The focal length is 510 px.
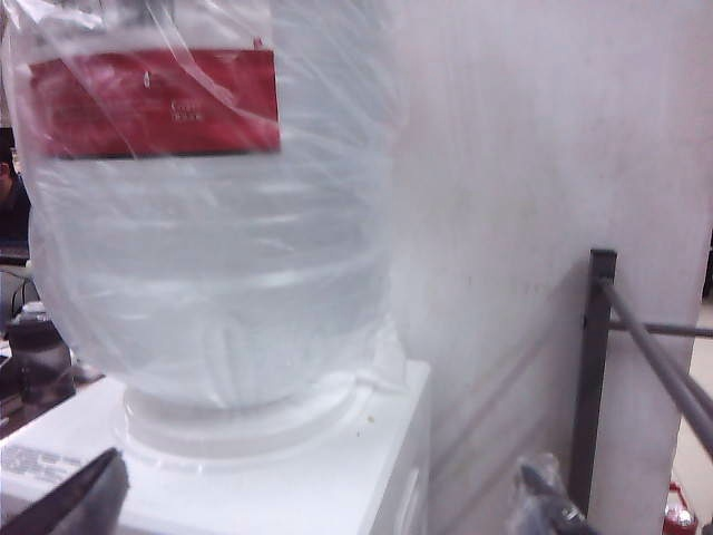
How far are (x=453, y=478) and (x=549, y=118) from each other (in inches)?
15.89

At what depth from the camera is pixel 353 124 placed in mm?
321

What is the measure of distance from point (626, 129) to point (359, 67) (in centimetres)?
27.2

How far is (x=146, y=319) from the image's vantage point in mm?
314

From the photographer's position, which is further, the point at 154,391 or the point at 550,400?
the point at 550,400

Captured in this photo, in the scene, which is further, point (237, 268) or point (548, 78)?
point (548, 78)

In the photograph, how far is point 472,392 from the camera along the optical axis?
0.554 metres

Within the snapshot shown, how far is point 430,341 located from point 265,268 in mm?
282

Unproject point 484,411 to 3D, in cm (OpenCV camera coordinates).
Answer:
(13.3, 16.0, 55.7)

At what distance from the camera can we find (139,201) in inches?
11.48

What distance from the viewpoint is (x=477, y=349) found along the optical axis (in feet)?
1.774

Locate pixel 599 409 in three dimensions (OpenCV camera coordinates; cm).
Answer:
(23.2, 14.1, 49.9)

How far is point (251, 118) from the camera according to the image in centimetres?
28.8

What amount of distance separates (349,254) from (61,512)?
271 mm

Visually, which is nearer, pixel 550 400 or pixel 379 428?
pixel 379 428

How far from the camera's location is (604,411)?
0.520 m

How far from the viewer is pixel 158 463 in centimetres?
36.3

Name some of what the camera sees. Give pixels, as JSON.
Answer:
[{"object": "large clear bottle", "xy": [201, 223]}]
